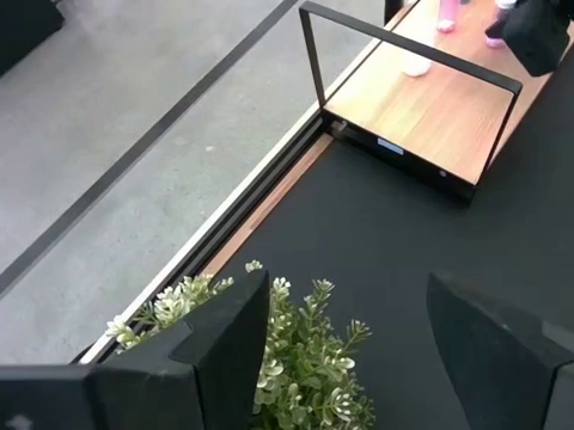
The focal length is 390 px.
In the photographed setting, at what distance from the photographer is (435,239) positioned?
0.410 m

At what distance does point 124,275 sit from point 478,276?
52.87 inches

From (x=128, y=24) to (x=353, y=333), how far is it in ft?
7.869

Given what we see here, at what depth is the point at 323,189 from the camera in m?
0.469

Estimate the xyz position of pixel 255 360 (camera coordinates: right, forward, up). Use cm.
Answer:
(-0.7, 9.0, -3.4)

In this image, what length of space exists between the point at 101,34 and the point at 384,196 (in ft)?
7.543

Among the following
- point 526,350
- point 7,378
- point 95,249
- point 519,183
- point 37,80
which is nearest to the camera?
point 7,378

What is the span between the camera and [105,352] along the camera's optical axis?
427mm

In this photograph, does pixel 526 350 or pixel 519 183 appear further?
pixel 519 183

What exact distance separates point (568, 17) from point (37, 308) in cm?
172.5

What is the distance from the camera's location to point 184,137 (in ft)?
5.615

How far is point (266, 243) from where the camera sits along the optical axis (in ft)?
1.487

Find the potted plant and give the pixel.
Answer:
[275, 357]

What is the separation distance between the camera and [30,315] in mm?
1476

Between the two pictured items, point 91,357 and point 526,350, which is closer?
point 526,350

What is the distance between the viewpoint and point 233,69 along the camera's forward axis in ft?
6.044

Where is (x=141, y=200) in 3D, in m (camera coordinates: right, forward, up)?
(-0.583, 1.604, 0.060)

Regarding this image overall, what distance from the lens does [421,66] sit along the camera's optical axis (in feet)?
1.487
